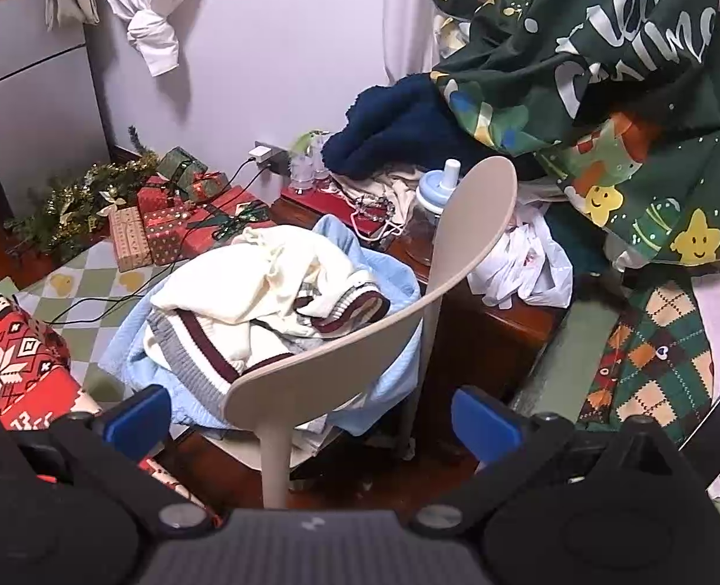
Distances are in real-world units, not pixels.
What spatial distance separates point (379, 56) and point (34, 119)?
1.277 meters

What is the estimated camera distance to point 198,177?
49.45 inches

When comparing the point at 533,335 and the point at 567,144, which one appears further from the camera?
the point at 533,335

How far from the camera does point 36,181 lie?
129.8 cm

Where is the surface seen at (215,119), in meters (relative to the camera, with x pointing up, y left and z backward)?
(0.536, 0.439, -1.223)

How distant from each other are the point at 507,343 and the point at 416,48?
54.0 cm

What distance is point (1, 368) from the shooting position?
1.385ft

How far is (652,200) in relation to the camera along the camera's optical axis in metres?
0.551

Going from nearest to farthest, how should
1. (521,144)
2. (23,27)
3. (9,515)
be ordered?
(9,515)
(521,144)
(23,27)

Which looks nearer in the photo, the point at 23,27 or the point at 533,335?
the point at 533,335

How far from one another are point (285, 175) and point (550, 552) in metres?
1.172

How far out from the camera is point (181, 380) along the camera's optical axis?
1.376 ft

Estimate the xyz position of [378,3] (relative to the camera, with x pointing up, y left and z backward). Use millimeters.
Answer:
(586, -53, -751)

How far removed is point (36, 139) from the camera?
1220mm

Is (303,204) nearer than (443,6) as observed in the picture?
No

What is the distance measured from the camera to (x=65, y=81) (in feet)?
3.941

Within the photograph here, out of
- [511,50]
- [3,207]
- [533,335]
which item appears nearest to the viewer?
[511,50]

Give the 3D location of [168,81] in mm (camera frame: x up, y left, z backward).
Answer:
(695, 611, -1207)

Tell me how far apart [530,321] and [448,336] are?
0.168 meters

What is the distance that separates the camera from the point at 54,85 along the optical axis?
1.173 m

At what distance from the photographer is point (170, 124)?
53.18 inches

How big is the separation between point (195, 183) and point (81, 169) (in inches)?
26.77

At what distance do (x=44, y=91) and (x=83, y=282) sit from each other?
29.75 inches
